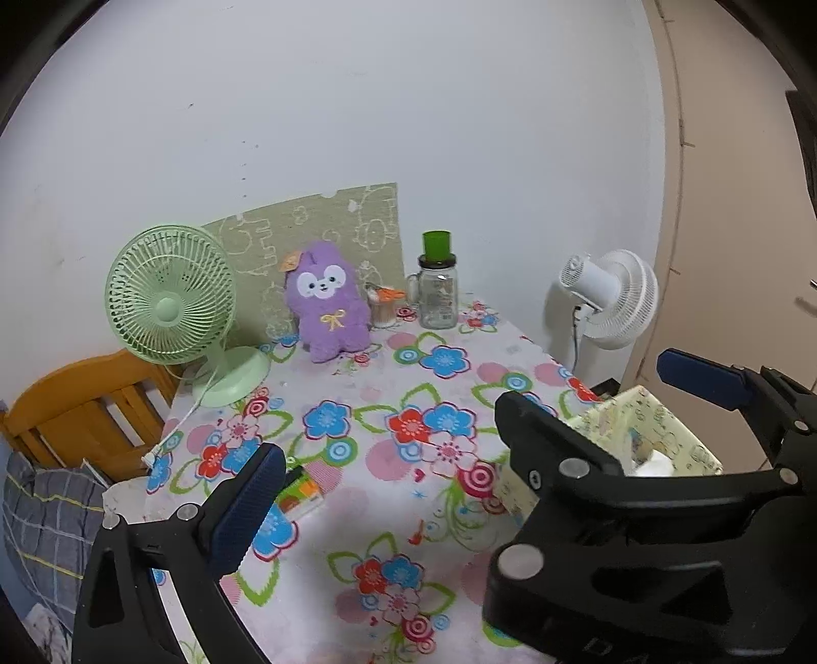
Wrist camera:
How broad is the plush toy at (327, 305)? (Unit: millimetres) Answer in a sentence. The real-world width of the plush toy at (327, 305) is close to 122 mm.
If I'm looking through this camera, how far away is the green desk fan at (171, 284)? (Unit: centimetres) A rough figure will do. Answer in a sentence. The green desk fan at (171, 284) is at a depth of 32 cm.
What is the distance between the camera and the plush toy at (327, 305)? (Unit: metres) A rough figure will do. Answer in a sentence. The depth of the plush toy at (327, 305) is 0.53 m.
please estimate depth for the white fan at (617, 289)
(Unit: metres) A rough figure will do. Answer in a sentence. The white fan at (617, 289) has a depth from the camera of 0.68 m.
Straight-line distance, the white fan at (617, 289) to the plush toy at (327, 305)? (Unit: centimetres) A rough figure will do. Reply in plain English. Straight-line distance, the white fan at (617, 289) to the plush toy at (327, 305): 70 cm.
